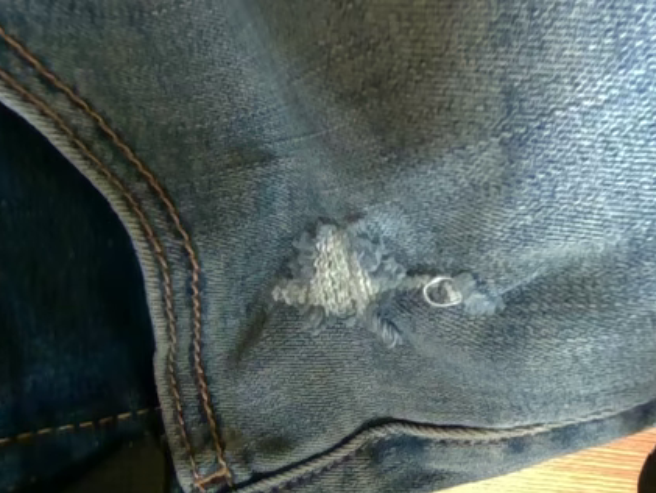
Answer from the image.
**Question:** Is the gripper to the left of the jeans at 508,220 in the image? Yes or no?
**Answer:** yes

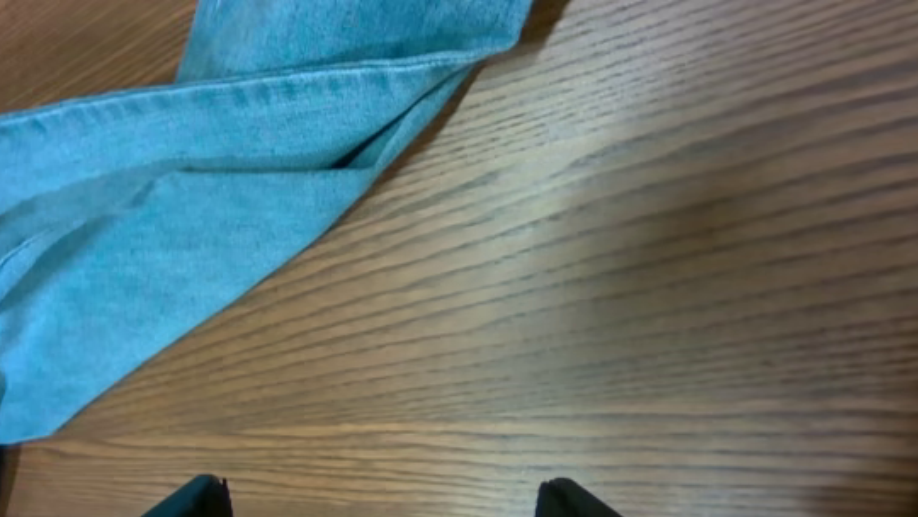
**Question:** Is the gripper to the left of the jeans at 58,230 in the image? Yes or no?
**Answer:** no

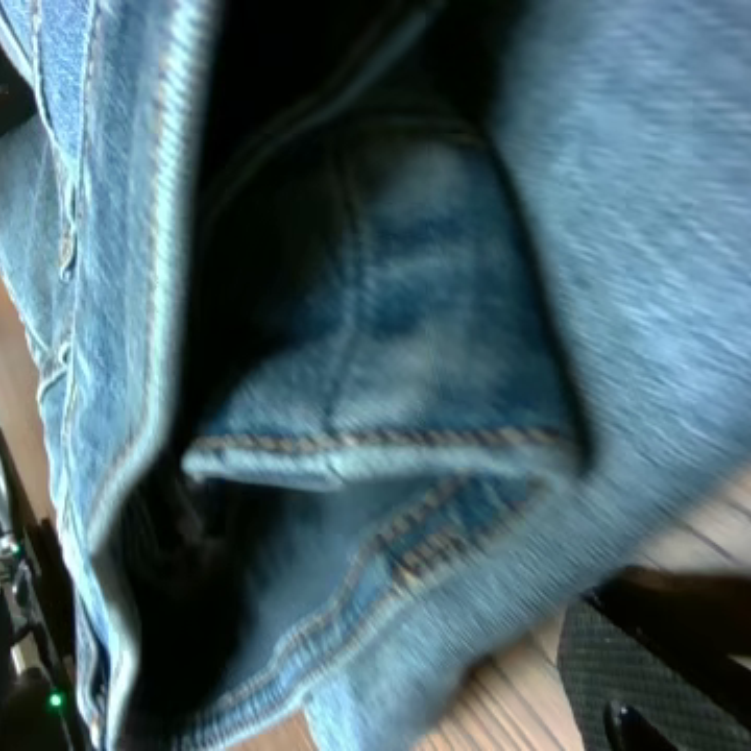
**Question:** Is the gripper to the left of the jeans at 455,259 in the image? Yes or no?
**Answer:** yes

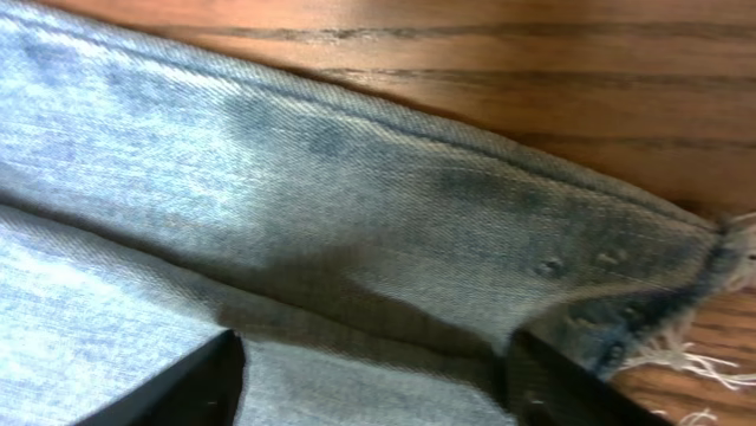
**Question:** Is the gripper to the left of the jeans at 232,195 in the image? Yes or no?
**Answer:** no

